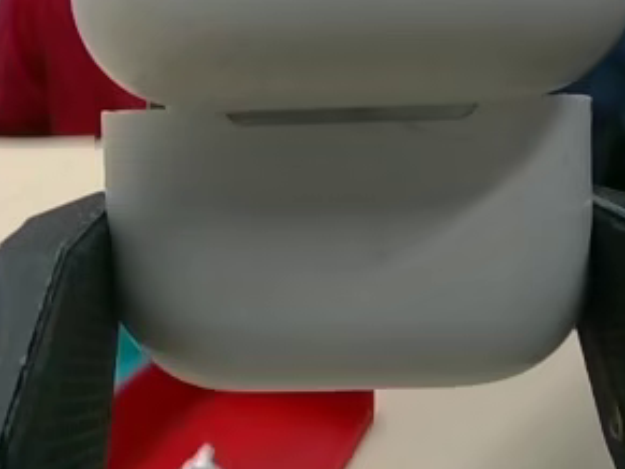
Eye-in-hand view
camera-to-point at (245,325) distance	8.8 cm
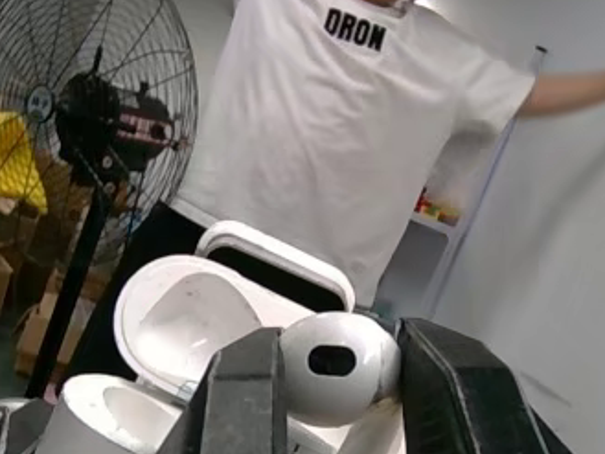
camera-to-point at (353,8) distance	116.1 cm
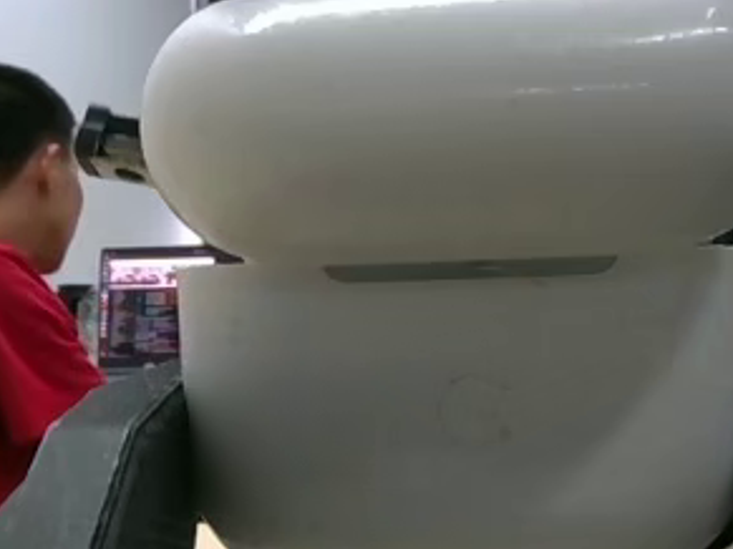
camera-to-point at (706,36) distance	7.5 cm
